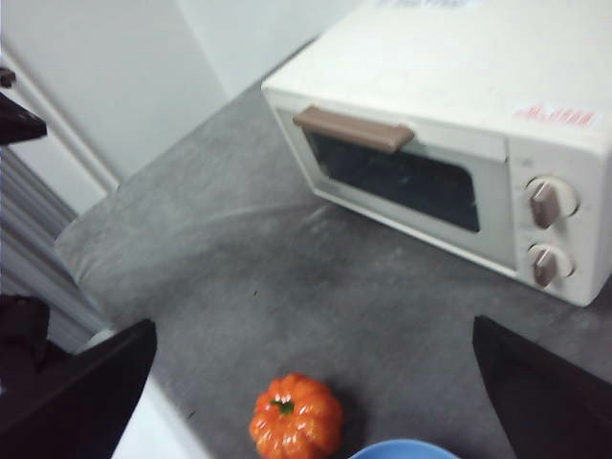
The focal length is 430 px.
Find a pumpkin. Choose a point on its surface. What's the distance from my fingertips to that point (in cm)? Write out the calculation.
Where the fingertips would meet: pixel (317, 331), depth ≈ 12.3 cm
Pumpkin: pixel (296, 425), depth ≈ 36.3 cm
Forward = object depth - fingertip depth = 36.3 - 12.3 = 24.0 cm
Right of the fingertips ≈ -1.5 cm
Down from the fingertips ≈ 13.6 cm
Total distance = √(forward² + right² + down²) = √(24.0² + (-1.5)² + 13.6²) = 27.6 cm
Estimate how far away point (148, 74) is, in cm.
140.7
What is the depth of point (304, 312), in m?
0.51
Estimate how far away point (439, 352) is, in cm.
41.6
